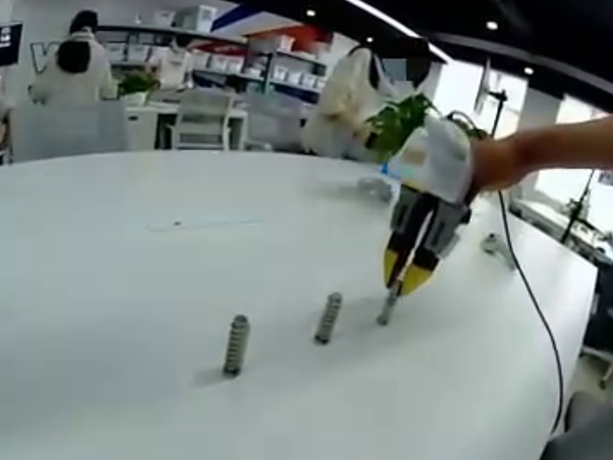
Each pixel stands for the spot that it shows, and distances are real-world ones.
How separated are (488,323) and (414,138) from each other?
1.107 ft

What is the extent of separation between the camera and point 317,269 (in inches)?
20.82

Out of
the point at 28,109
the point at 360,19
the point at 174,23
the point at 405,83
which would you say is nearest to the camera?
the point at 28,109

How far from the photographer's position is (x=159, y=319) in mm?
337

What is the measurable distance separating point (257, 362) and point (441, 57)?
6816 mm

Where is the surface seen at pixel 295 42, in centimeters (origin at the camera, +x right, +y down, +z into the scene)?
(-13.6, -329.8, 574.1)

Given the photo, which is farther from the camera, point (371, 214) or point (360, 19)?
point (360, 19)

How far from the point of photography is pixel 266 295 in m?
0.428

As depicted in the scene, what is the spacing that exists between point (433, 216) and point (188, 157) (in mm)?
859

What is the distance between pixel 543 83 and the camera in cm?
464.2

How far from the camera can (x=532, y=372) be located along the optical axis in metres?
0.409

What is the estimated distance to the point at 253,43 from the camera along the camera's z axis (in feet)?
12.586

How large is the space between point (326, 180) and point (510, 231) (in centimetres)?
78.7

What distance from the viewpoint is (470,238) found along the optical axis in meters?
0.972

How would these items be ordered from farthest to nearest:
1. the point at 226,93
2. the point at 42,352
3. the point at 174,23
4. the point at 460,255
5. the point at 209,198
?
the point at 174,23, the point at 226,93, the point at 460,255, the point at 209,198, the point at 42,352

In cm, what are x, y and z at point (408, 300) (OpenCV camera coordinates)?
(15.0, 9.8, 50.9)

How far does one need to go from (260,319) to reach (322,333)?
69mm

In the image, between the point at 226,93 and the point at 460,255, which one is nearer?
the point at 460,255

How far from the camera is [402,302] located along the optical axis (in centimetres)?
49.9

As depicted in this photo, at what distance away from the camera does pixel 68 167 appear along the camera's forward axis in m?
0.785

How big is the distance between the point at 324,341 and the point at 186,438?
0.182 m

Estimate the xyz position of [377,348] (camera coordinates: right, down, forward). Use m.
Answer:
(0.080, 0.128, 0.380)

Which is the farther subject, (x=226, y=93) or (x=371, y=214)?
(x=226, y=93)
